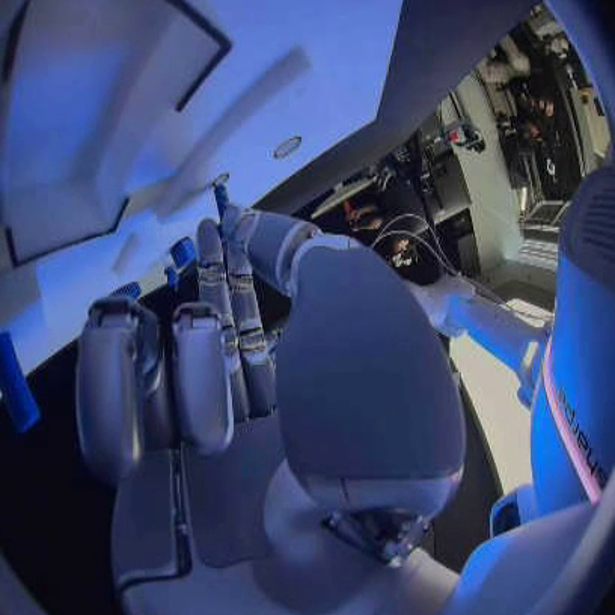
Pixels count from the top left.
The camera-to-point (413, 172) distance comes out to 0.51 m.
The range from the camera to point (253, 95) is 0.06 m.
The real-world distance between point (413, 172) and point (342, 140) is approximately 0.45 m.
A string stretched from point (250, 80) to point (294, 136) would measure 0.07 m.
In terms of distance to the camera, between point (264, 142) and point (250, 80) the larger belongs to point (264, 142).
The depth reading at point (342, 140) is 0.20 m.
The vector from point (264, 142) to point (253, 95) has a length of 0.04 m.
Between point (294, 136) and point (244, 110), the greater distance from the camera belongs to point (294, 136).
